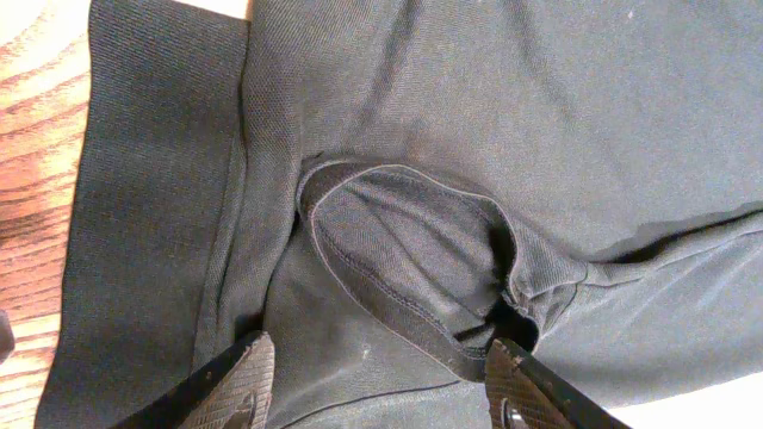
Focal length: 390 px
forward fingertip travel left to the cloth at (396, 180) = 4 inches
